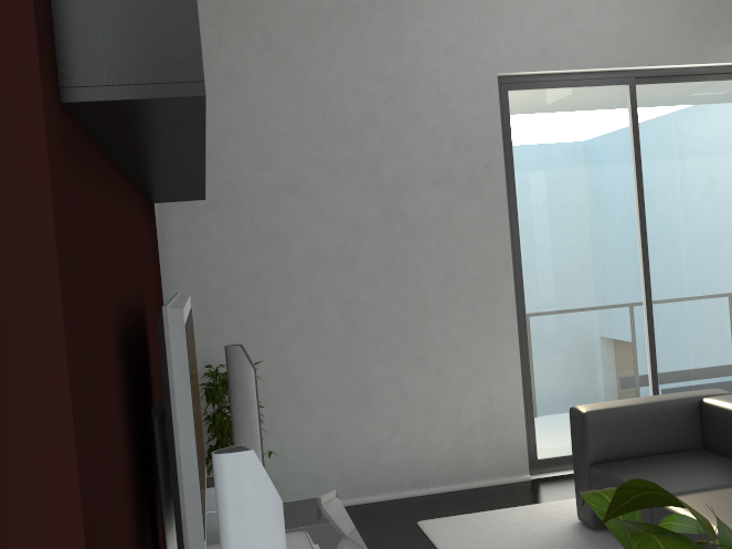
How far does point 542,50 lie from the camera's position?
6461 mm

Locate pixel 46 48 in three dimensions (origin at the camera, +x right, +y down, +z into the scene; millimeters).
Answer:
(-638, -454, 2005)

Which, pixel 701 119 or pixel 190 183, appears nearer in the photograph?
pixel 190 183

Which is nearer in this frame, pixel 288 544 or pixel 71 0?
pixel 71 0

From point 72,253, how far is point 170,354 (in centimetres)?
91

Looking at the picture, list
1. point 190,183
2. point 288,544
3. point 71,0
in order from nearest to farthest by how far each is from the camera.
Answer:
point 71,0, point 288,544, point 190,183

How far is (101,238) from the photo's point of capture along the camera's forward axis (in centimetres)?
272

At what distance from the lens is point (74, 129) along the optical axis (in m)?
2.34

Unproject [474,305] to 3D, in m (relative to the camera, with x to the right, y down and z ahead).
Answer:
(0.71, 0.20, 6.40)

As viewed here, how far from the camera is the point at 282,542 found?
2.37 m

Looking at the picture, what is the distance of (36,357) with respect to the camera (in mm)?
1885

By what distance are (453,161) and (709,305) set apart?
214cm

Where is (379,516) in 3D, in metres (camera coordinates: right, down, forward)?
(0.08, 1.47, 5.94)

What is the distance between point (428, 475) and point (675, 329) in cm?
203

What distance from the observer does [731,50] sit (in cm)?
668

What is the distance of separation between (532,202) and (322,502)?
2.78m

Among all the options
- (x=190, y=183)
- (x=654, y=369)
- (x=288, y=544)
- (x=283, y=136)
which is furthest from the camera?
(x=654, y=369)

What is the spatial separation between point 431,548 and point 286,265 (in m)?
2.00

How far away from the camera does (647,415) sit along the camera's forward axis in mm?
5199

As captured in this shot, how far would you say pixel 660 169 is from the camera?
22.1ft

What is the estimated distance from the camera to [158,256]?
596cm

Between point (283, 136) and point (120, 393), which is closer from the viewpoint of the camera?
point (120, 393)

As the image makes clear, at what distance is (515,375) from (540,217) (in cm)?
108
